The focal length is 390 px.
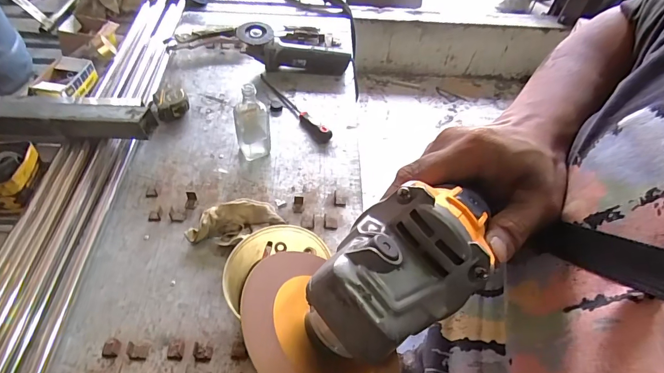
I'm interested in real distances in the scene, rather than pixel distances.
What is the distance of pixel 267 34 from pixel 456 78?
1654 mm

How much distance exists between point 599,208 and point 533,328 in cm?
8.3

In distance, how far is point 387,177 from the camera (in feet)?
6.734

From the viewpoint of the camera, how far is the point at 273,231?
0.626 meters

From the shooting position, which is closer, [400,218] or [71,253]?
[400,218]

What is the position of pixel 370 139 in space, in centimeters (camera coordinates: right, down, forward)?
(20.9, -26.1, 215.4)

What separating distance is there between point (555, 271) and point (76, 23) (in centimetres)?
125.4

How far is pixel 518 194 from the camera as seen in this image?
261 millimetres

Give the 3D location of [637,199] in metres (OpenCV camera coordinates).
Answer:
(0.165, 0.007, 0.219)

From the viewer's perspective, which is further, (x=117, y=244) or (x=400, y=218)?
(x=117, y=244)

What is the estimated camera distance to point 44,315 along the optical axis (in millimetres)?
615

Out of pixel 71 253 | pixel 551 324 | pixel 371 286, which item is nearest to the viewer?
pixel 371 286

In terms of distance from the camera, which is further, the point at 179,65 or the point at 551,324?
the point at 179,65

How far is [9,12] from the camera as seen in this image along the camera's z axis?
1.061 meters

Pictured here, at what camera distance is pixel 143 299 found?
64.1cm

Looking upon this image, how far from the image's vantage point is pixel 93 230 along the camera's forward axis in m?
0.709

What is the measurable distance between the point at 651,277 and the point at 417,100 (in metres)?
2.220

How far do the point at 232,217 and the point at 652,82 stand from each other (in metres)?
0.619

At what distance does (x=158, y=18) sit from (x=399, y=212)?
133.0 cm

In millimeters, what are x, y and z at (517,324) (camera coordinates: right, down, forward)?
(121, 90, 258)

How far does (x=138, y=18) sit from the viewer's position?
1237 millimetres

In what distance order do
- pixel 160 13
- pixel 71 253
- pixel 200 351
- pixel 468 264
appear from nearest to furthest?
pixel 468 264 < pixel 200 351 < pixel 71 253 < pixel 160 13

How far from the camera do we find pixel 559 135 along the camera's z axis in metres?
0.302
